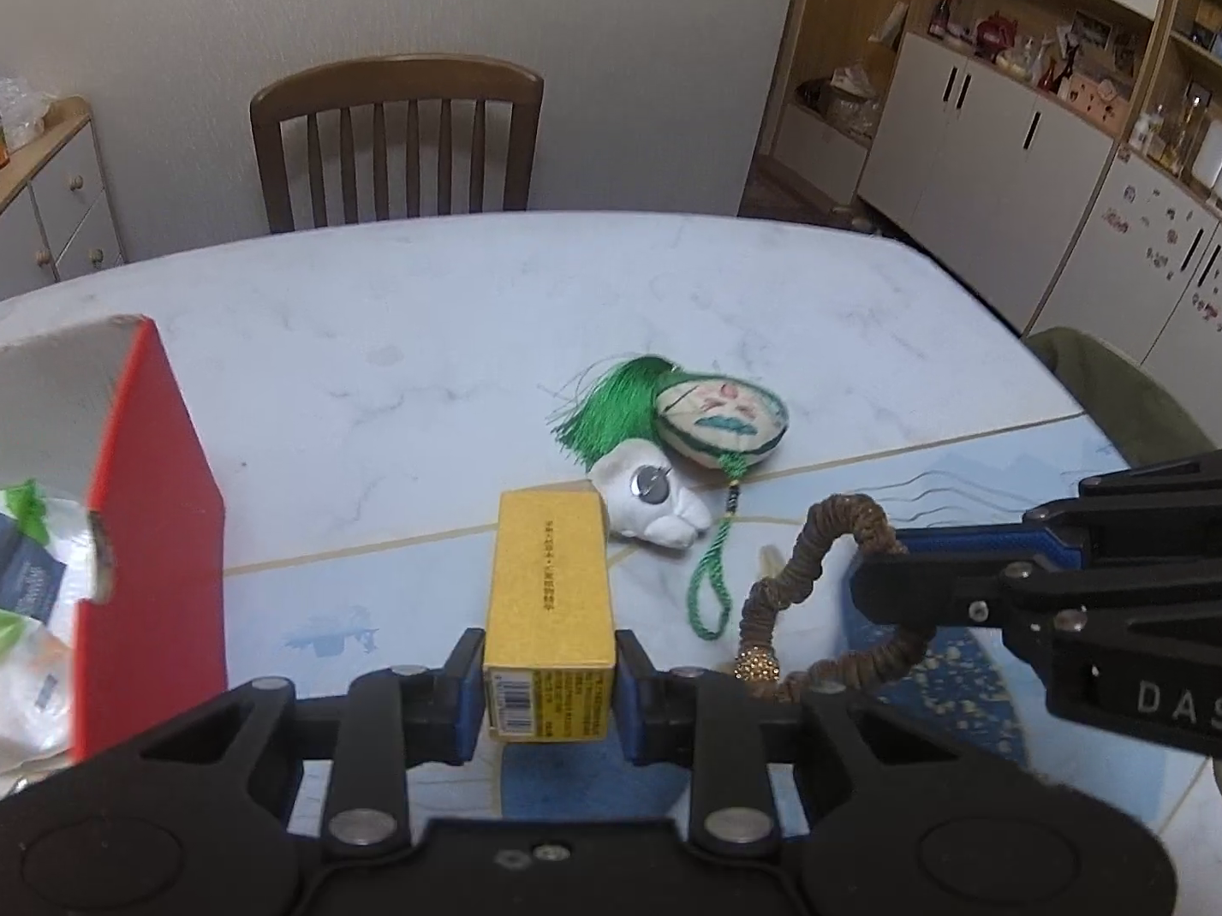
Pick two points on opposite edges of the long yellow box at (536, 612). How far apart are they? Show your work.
Real span ≈ 2.6 cm
Edge pixels: (487, 613), (612, 612)
Apparent span = √((612 − 487)² + (613 − 612)²) = 125 px
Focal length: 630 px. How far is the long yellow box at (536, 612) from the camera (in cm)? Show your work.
Distance = focal length × real span / apparent span = 630 × 2.6 / 125 = 13.1 cm
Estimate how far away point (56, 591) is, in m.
0.180
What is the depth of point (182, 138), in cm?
74.4
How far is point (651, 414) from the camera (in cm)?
28.3
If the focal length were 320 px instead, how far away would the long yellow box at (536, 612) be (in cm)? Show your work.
Distance = focal length × real span / apparent span = 320 × 2.6 / 125 = 6.7 cm
